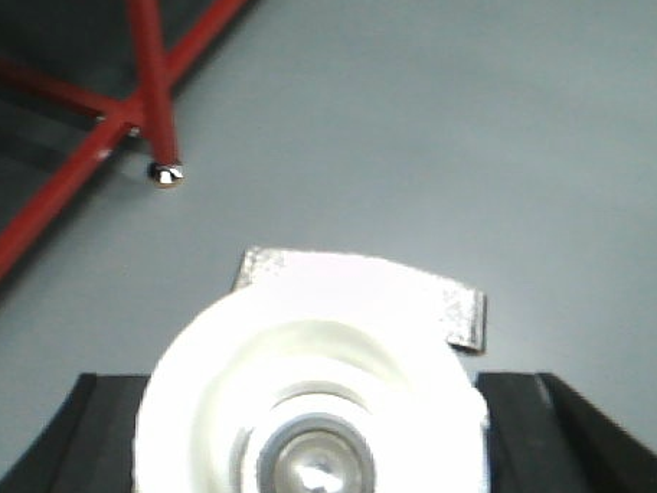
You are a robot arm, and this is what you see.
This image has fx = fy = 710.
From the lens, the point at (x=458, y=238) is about 146 centimetres away.
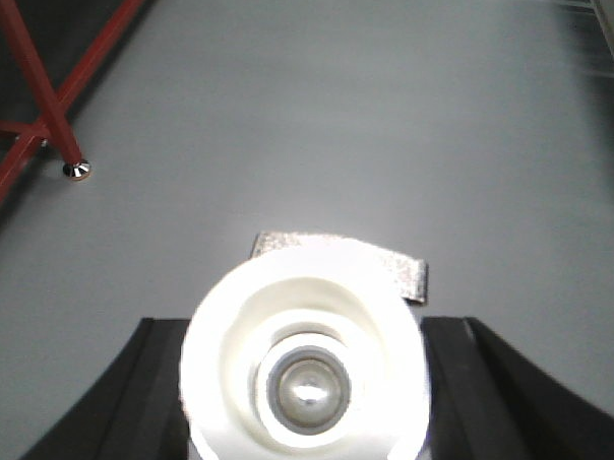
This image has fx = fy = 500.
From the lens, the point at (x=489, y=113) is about 175 centimetres away.
